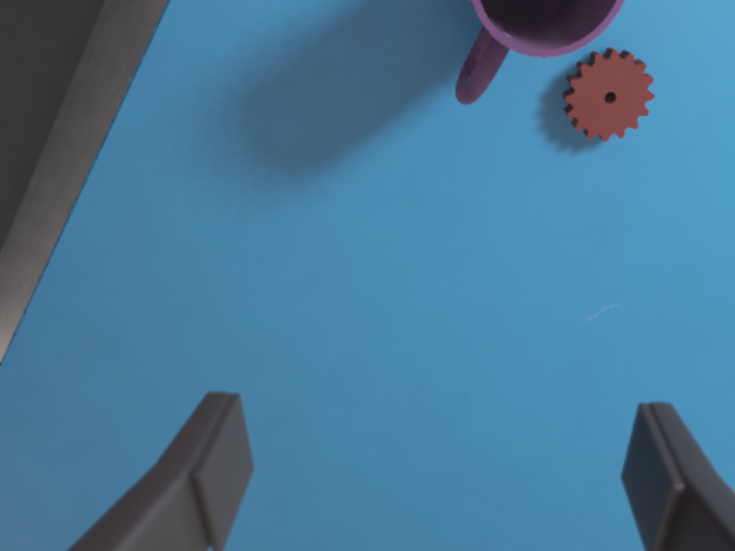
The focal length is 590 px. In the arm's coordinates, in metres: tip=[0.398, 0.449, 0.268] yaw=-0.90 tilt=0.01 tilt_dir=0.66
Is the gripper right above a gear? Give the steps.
Gear: pixel (621, 99)
Spot straight below the gripper: (445, 99)
Offset right in the image ~ 0.104 m
Offset up in the image ~ 0.006 m
Image right, in the arm's axes = (cos(yaw), sin(yaw)) = (cos(-0.90), sin(-0.90)) = (0.622, -0.783)
Image up, in the arm's axes = (-sin(yaw), cos(yaw)) = (0.783, 0.622)
Move = offset right * image right + offset up * image up = 0.104 * (0.622, -0.783) + 0.006 * (0.783, 0.622) = (0.069, -0.078) m
Target = tip + move = (0.398, 0.449) + (0.069, -0.078) = (0.467, 0.371) m
Distance to move = sqrt(0.069**2 + (-0.078)**2) = 0.104 m
Lined up (within 0.02 m)? 0.104 >= 0.02, so no
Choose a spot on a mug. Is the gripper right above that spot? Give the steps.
Mug: pixel (527, 5)
Spot straight below the gripper: (445, 99)
Offset right in the image ~ 0.045 m
Offset up in the image ~ 0.054 m
Image right, in the arm's axes = (cos(yaw), sin(yaw)) = (cos(-0.90), sin(-0.90)) = (0.622, -0.783)
Image up, in the arm's axes = (-sin(yaw), cos(yaw)) = (0.783, 0.622)
Move = offset right * image right + offset up * image up = 0.045 * (0.622, -0.783) + 0.054 * (0.783, 0.622) = (0.070, -0.002) m
Target = tip + move = (0.398, 0.449) + (0.070, -0.002) = (0.468, 0.447) m
Distance to move = sqrt(0.070**2 + (-0.002)**2) = 0.070 m
Lined up (within 0.02 m)? 0.070 >= 0.02, so no
